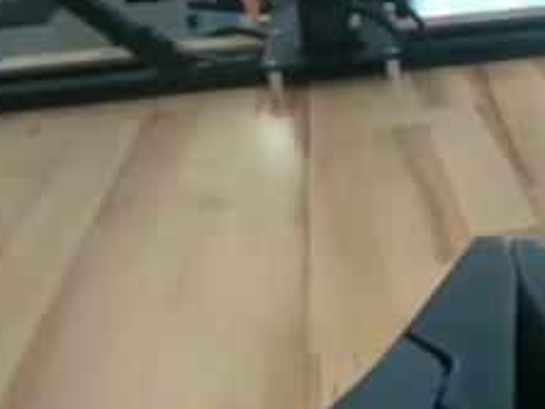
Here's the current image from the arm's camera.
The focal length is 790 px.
does the point at <205, 62> sit closer to the lens than the point at <254, 303> does
(Y/N)

N

Tell me which of the point at <156, 193> and the point at <349, 334> is more distant from the lens.

point at <156, 193>

Figure out whether the point at <54, 135> or the point at <446, 388> is nearer the camera.

point at <446, 388>

